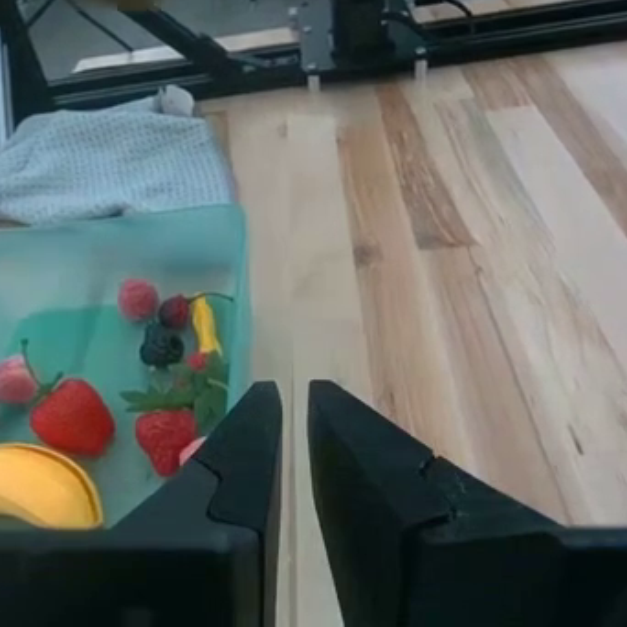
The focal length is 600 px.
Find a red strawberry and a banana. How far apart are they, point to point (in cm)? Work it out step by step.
Red strawberry: at (74, 426), depth: about 31.8 cm
Banana: at (17, 481), depth: about 29.1 cm
Gap in the image plane: about 3.0 cm
Depth gap = 31.8 - 29.1 = 2.7 cm
Straight-line distance = sqrt(gap in the image plane^2 + depth gap^2) = sqrt(3.0^2 + 2.7^2) = 4.0 cm
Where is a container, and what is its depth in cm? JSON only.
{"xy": [33, 281], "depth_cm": 41.6}
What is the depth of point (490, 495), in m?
0.064
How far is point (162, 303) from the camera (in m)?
0.406
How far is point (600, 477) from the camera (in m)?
0.275
